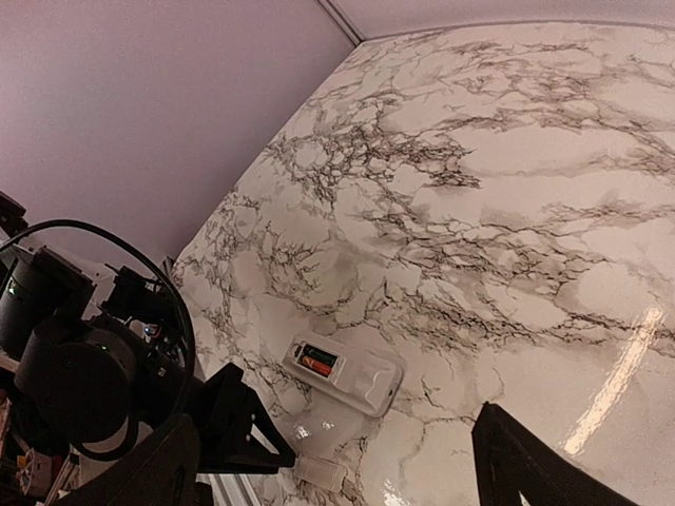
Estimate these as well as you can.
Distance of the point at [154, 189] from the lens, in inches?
28.9 in

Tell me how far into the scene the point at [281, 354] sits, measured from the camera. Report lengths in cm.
39.5 cm

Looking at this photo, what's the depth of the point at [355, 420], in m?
0.291 m

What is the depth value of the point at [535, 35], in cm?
40.0 cm

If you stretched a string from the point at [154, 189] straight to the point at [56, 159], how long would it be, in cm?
23.7 cm

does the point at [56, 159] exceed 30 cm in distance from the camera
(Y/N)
Y

